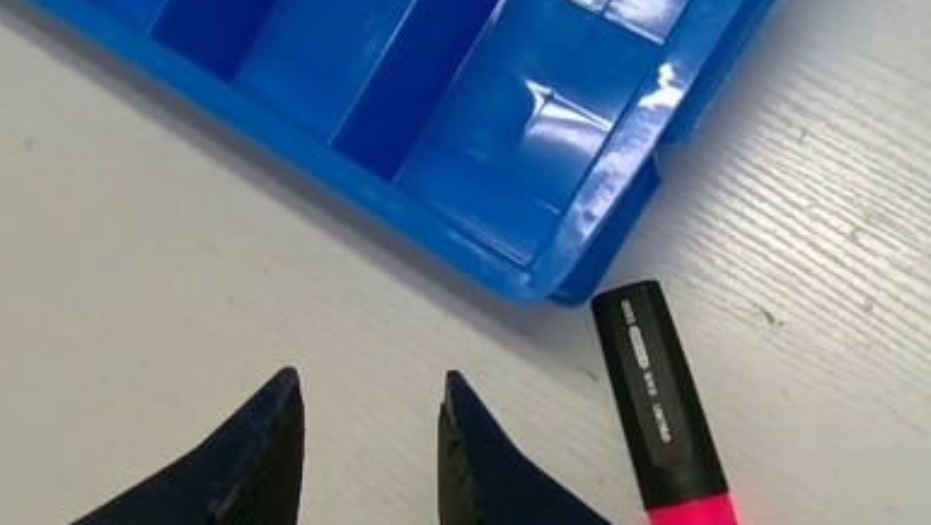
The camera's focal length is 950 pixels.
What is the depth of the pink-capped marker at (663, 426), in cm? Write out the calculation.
Actual size: about 2.5 cm
Edge pixels: (628, 438), (704, 414)
Apparent size = sqrt((704 - 628)^2 + (438 - 414)^2) = 80 px
Distance = focal length * actual size / apparent size = 950 * 2.5 / 80 = 29.7 cm
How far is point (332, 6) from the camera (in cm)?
37.0
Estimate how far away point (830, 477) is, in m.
0.301
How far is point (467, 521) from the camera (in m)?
0.095
